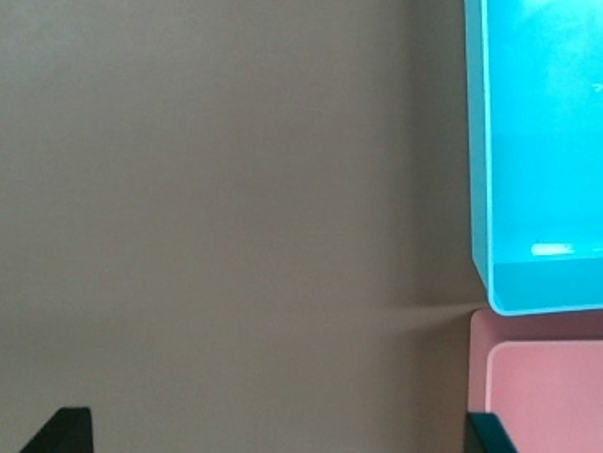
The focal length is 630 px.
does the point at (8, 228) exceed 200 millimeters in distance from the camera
yes
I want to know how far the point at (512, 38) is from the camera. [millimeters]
Estimated at 521 millimeters.
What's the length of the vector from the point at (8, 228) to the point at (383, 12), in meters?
Around 0.373 meters, point to point.
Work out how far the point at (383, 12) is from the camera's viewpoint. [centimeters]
Close to 51.4 centimeters.
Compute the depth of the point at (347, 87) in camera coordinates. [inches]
20.8 inches or so.
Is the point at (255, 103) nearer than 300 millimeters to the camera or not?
no
